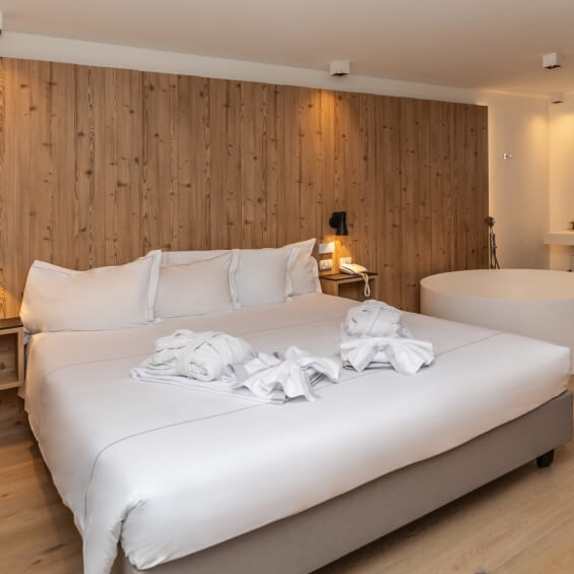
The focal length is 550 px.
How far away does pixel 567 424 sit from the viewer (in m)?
2.48

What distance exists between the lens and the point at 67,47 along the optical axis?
359cm

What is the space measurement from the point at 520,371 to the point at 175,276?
2.15 metres

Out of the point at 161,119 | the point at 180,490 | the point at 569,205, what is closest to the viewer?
the point at 180,490

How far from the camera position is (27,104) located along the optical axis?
3.40 meters

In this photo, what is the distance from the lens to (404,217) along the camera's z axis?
16.3 ft

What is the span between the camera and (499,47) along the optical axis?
3951mm

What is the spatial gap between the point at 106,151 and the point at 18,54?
0.72 m

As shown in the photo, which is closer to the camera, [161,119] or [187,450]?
[187,450]

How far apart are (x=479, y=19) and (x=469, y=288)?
247 centimetres

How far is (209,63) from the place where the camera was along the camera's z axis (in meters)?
4.05

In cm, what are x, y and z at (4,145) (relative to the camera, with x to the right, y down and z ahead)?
(-165, -82, 335)

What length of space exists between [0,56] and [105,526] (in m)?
2.99

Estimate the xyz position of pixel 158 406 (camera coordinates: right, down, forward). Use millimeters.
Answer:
(-434, 409, 1885)

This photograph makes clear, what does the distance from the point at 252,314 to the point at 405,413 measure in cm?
177

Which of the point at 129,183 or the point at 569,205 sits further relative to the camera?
the point at 569,205

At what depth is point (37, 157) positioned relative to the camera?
345 cm

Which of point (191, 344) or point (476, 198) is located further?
point (476, 198)

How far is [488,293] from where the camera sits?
5.23m

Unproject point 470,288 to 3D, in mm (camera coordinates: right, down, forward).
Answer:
(1744, 11, 5129)

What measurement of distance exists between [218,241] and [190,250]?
0.23 m

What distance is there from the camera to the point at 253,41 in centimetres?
372

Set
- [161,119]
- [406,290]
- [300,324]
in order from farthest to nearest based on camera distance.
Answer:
1. [406,290]
2. [161,119]
3. [300,324]
